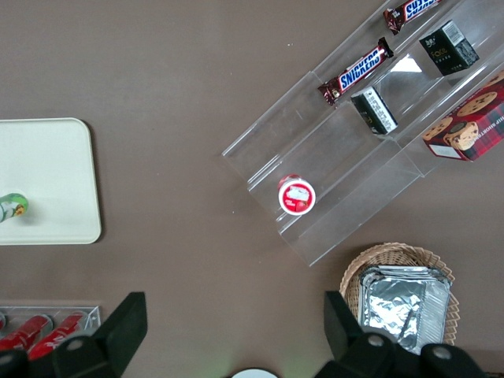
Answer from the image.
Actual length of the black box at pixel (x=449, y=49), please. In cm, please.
about 6.9 cm

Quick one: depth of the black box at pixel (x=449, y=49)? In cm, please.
about 43.9 cm

